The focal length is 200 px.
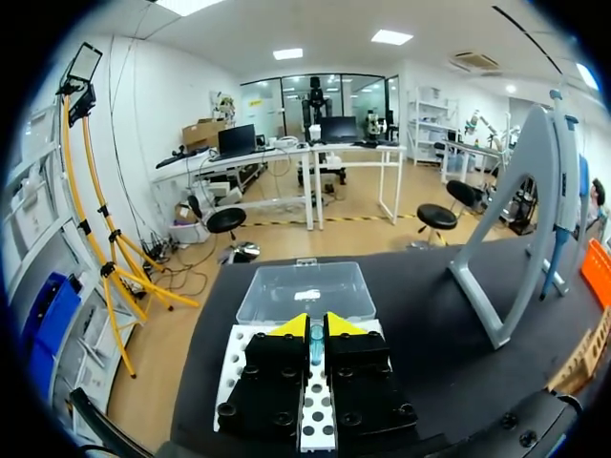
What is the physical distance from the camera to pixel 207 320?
0.237 m

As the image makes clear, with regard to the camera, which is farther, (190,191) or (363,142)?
(190,191)

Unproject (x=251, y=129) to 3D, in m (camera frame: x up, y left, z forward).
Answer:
(0.953, 0.557, 1.516)

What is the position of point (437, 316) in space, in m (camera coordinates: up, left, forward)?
(-0.102, -0.161, 0.218)

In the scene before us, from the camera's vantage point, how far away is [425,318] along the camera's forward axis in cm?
22.0

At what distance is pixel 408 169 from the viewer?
344.2 cm

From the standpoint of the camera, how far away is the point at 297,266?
10.22 inches

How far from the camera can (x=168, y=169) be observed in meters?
1.378

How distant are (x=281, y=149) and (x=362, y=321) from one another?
152.3 centimetres

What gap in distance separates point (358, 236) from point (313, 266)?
1.539m

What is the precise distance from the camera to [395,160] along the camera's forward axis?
4.029 meters

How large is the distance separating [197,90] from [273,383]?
3.817 metres

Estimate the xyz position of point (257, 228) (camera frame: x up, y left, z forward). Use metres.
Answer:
(0.104, 0.586, 1.981)

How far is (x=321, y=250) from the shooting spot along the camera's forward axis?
162.0 centimetres

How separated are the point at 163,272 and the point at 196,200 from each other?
2.693 feet

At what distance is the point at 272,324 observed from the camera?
0.162 metres

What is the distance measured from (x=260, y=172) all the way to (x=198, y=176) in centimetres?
140.6

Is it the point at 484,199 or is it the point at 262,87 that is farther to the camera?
the point at 262,87

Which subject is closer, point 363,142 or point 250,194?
point 363,142

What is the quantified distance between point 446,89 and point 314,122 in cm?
349.8

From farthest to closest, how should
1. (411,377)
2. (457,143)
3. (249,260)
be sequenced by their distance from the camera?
(457,143), (249,260), (411,377)

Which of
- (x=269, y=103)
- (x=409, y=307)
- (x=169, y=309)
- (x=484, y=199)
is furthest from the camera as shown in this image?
(x=269, y=103)

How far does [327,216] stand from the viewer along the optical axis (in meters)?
2.082
